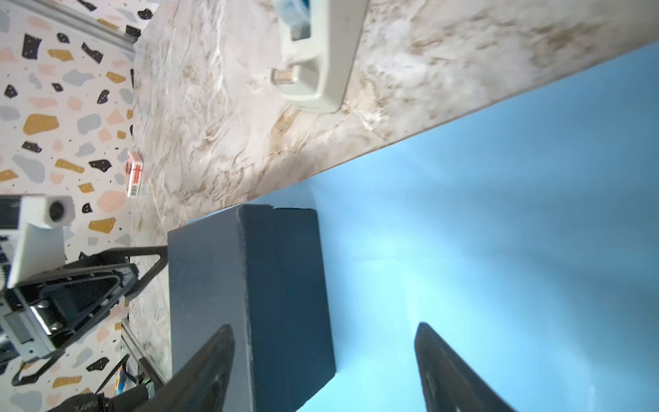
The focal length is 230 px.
less depth (pixel 211,102 vs pixel 472,108) = pixel 472,108
depth of pixel 559,345 (mm) = 106
excess range of pixel 193,273 relative to pixel 569,396 (mm) = 77
pixel 215,314/pixel 200,205 farther from lens = pixel 200,205
straight-line distance pixel 211,102 to pixel 193,273 (mm) = 248
